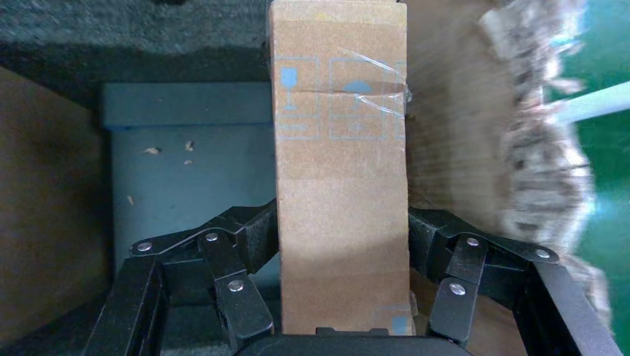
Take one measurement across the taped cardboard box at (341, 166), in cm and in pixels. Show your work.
Physical span ≈ 5.0 cm
Endpoints: (276, 168), (405, 166)
Apparent span = √((405 − 276)² + (168 − 166)²) = 129 px
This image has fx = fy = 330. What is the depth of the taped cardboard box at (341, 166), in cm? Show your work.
Depth = focal length × physical span ÷ apparent span = 330 × 5.0 ÷ 129 = 12.8 cm
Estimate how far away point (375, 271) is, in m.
0.125
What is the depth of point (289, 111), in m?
0.120
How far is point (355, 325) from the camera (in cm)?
12.4
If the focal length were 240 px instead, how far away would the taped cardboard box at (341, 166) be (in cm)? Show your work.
Depth = focal length × physical span ÷ apparent span = 240 × 5.0 ÷ 129 = 9.3 cm
